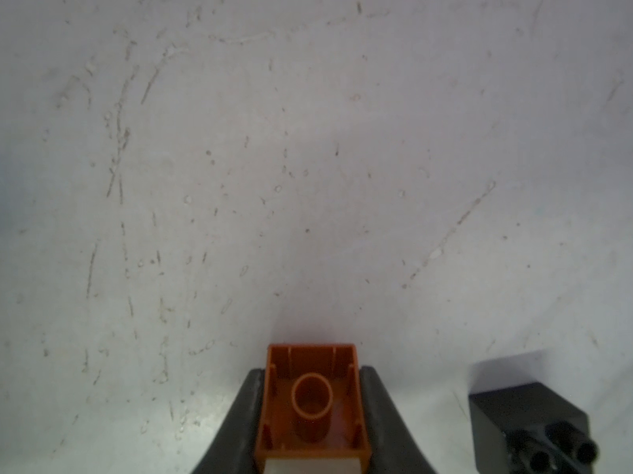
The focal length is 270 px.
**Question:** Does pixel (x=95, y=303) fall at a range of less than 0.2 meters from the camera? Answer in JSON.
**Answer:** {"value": true}

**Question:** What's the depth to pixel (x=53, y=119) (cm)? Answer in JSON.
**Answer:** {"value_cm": 9.6}

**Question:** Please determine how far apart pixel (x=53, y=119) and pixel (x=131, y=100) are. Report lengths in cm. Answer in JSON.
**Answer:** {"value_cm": 3.0}

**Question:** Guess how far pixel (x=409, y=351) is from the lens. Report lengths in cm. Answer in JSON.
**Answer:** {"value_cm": 11.1}

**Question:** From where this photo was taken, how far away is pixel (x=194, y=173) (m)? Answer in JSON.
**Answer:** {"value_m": 0.101}

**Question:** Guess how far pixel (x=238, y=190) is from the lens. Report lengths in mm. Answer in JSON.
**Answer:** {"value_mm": 102}

